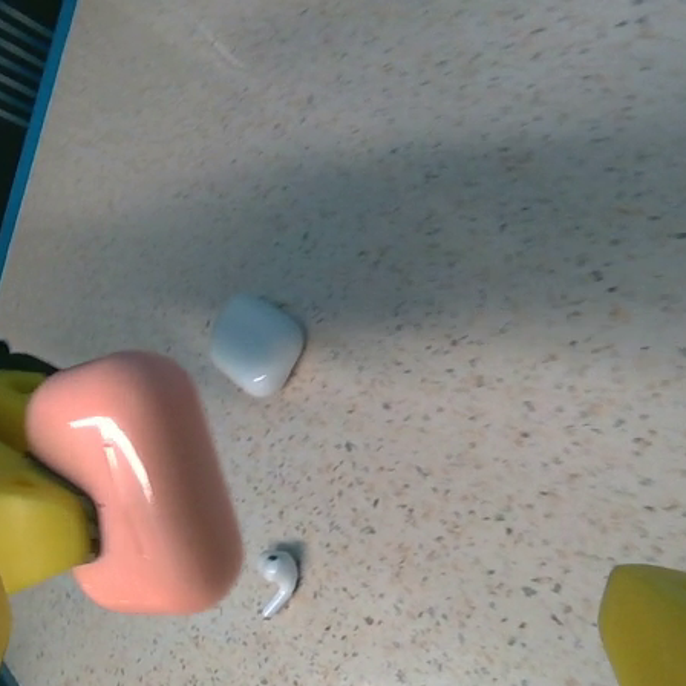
Prompt: Required end-effector translation to the pink case @ (115, 421) in millimetres?
Response: Left 37 mm, up 11 mm, forward 34 mm.

